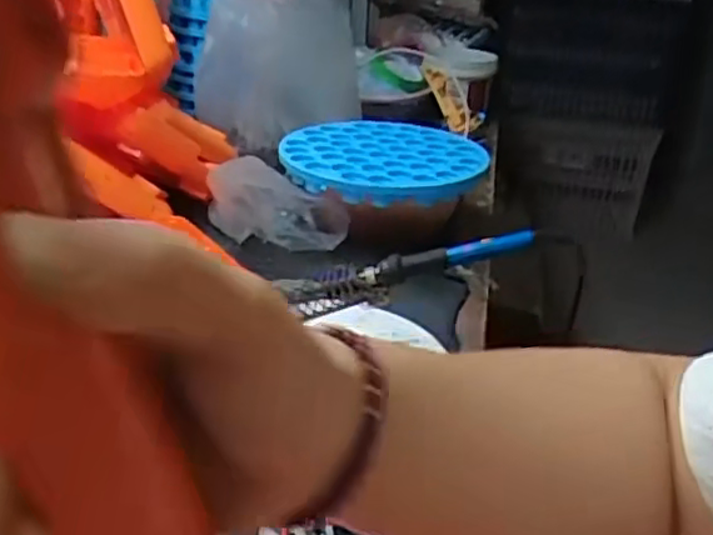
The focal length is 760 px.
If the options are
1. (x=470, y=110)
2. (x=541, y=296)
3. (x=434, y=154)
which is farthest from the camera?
(x=541, y=296)

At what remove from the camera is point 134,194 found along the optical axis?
80.7cm

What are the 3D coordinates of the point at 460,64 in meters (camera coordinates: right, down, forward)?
(0.177, -0.344, 1.292)

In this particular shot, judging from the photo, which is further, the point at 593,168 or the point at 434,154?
the point at 593,168

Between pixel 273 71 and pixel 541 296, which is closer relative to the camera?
pixel 273 71

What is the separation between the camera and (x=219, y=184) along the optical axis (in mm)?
726

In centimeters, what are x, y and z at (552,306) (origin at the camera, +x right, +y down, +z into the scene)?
(47.4, 9.5, 184.8)

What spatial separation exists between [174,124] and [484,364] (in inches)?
23.77

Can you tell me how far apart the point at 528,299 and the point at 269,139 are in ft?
3.18

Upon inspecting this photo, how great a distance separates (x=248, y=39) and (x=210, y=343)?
878mm

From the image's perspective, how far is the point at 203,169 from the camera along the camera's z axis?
2.816 ft

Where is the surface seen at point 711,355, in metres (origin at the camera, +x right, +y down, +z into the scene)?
(0.151, 0.037, 0.324)

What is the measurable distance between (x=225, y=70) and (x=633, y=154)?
1.85m

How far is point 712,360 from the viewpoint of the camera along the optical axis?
1.047 ft

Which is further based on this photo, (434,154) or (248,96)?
(248,96)

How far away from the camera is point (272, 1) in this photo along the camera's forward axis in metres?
0.91

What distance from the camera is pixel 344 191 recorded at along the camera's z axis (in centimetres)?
75.4

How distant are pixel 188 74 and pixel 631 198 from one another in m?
1.77

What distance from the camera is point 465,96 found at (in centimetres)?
123.9

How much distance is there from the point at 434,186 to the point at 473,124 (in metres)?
0.49

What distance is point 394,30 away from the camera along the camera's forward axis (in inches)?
62.38

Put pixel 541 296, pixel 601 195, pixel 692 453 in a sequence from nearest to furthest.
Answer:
1. pixel 692 453
2. pixel 541 296
3. pixel 601 195

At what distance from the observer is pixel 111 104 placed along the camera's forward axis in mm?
792
